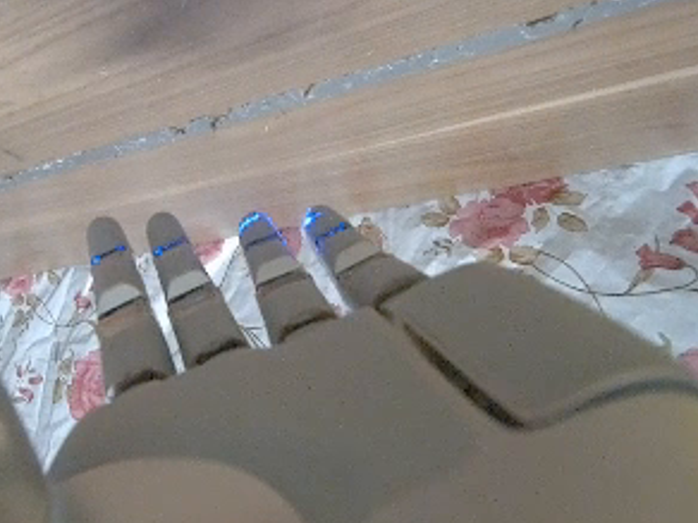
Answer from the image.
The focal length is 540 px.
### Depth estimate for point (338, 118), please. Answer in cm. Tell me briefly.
Roughly 33.8cm from the viewpoint.

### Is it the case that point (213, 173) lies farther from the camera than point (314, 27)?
Yes

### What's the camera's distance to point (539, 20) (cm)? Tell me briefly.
Depth: 27.3cm.

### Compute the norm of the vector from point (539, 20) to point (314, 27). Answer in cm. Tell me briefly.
~10.5cm

